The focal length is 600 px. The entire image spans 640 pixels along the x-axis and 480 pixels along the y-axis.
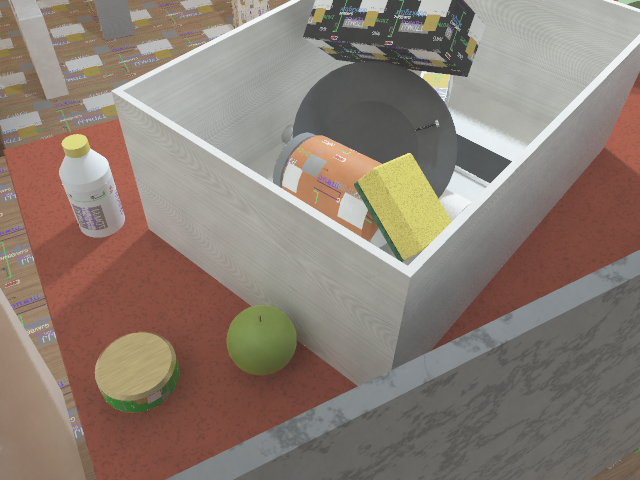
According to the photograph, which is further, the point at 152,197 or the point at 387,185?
the point at 152,197

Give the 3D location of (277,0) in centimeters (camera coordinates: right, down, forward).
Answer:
(-19.6, -110.6, 277.1)

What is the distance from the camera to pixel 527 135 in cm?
98.0

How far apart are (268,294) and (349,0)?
1.255ft

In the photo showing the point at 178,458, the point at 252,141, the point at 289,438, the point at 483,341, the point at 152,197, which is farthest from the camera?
the point at 252,141

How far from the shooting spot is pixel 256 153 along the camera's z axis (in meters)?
0.916

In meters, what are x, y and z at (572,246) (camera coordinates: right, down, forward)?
(0.344, 0.009, 0.818)

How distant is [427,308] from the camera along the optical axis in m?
0.588

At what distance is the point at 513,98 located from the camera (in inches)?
40.09

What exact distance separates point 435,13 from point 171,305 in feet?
1.514

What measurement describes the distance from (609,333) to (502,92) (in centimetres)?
55.9

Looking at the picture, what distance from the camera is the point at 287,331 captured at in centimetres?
64.4

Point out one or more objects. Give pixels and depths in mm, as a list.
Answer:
- sponge [403, 205]: 558 mm
- box [398, 33]: 699 mm

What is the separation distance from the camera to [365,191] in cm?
57.5

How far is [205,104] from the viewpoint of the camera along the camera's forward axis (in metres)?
0.776

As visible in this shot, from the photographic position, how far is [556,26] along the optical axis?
90.1cm

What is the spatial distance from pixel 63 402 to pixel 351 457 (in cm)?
110.5

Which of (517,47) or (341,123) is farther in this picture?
(517,47)
